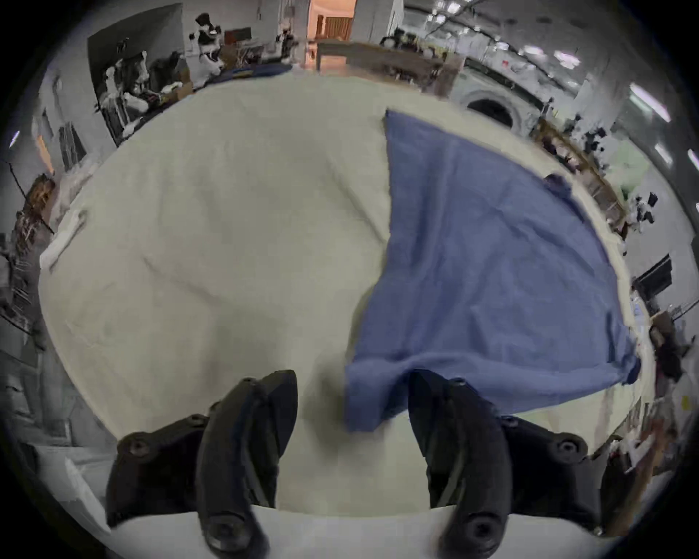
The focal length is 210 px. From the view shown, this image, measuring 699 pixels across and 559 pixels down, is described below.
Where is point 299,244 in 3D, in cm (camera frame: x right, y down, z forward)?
(-4.1, -2.9, 16.4)

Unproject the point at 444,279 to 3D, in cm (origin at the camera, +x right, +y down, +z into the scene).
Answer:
(8.4, -0.1, 17.2)

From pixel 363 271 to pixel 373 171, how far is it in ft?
0.429

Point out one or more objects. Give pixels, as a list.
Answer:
- shirt (492, 264)

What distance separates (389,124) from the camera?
0.928 ft

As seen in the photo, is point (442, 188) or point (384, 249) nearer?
point (384, 249)

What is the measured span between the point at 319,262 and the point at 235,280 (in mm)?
68

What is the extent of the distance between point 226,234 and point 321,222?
0.085 m

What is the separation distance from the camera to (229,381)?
120mm

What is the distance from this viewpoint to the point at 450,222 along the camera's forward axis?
197 millimetres

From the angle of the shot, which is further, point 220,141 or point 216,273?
point 220,141

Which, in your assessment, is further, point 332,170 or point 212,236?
point 332,170

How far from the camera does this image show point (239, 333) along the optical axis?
13.2 centimetres

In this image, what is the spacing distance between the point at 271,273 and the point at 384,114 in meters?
0.384

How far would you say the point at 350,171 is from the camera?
211mm

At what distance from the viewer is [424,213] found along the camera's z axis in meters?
0.196

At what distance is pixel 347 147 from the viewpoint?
23.4cm

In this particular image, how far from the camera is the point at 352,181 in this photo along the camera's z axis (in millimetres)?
202
